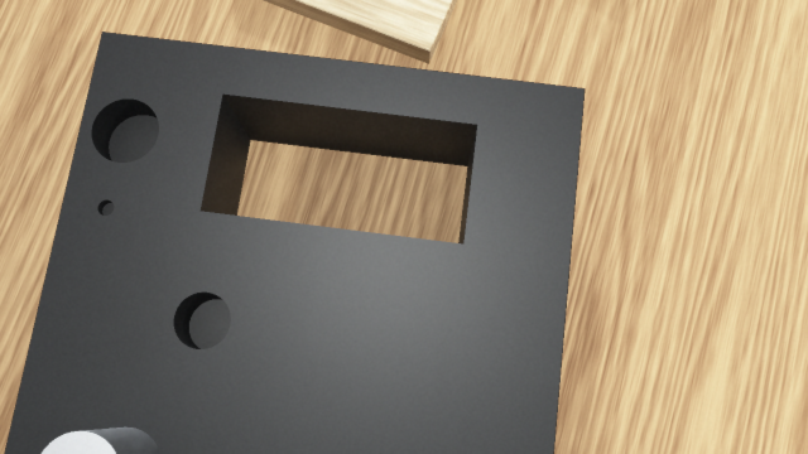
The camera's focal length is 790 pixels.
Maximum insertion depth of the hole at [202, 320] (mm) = 22 mm
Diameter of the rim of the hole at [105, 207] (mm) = 7 mm
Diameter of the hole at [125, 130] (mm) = 28 mm
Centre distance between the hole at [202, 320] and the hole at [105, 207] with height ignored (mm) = 62 mm
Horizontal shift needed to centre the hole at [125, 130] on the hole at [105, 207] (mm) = 34 mm
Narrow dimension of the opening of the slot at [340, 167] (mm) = 51 mm
